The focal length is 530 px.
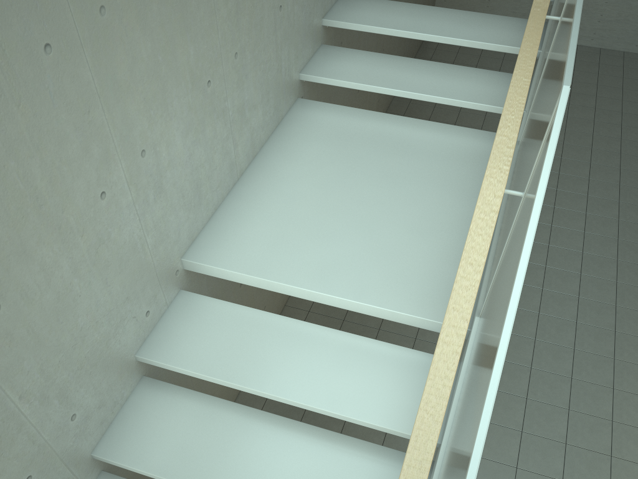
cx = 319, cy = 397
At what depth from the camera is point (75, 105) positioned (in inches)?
70.6

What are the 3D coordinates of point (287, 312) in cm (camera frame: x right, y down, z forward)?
(-28, -76, 469)

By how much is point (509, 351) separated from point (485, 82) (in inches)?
78.9

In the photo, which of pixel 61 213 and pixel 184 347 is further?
pixel 184 347

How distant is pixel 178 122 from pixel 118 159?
0.48 meters

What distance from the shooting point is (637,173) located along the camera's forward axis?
5.92 metres

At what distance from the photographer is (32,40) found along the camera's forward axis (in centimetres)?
157

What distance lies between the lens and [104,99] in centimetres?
192

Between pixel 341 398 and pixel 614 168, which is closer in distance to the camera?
pixel 341 398

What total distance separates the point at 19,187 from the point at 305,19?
106 inches

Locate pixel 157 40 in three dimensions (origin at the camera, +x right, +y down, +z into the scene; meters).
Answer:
(-0.64, -1.42, 2.11)

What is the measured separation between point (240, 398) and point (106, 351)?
1864 mm

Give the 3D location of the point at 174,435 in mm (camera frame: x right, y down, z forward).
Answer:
(-683, 178, 2507)

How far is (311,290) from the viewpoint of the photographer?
8.62 feet

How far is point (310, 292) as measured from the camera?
2.63 m

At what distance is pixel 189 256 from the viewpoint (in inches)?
109

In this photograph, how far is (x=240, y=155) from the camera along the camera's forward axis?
3.09 m

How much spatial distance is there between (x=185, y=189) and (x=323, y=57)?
75.5 inches

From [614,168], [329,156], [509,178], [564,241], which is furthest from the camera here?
[614,168]

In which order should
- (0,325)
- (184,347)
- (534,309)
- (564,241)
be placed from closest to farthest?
(0,325), (184,347), (534,309), (564,241)

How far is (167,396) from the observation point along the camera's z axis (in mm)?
2631

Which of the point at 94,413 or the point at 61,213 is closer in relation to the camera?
the point at 61,213

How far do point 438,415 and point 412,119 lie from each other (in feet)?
9.04
